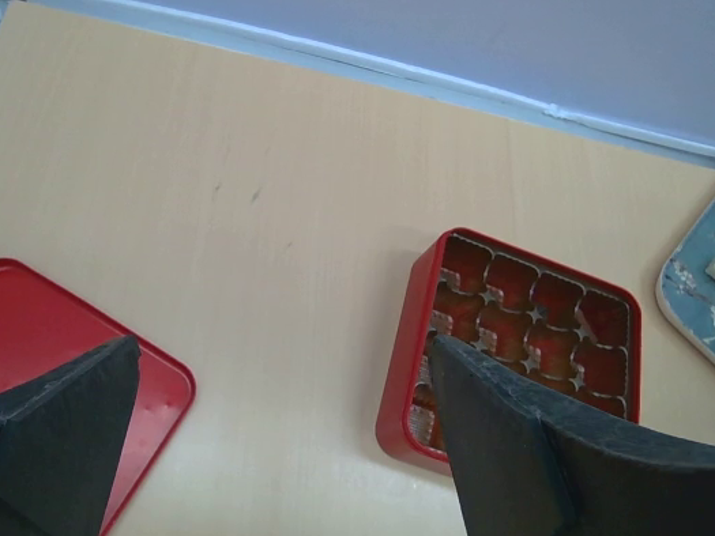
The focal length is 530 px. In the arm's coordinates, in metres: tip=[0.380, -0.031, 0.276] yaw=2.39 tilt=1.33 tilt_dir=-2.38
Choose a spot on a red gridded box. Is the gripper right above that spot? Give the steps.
Red gridded box: pixel (556, 324)
Spot straight below the gripper: (220, 460)
Offset right in the image ≈ 0.271 m
Offset up in the image ≈ 0.110 m
Image right, in the arm's axes = (cos(yaw), sin(yaw)) = (cos(2.39), sin(2.39)) = (-0.731, 0.683)
Image up, in the arm's axes = (-sin(yaw), cos(yaw)) = (-0.683, -0.731)
Move = offset right × image right + offset up × image up = 0.271 × (-0.731, 0.683) + 0.110 × (-0.683, -0.731) = (-0.273, 0.105) m
New position = tip + move = (0.380, -0.031) + (-0.273, 0.105) = (0.107, 0.074) m
Length of the move = √((-0.273)² + 0.105²) = 0.292 m
Lined up (within 0.02 m)? 0.292 ≥ 0.02, so no
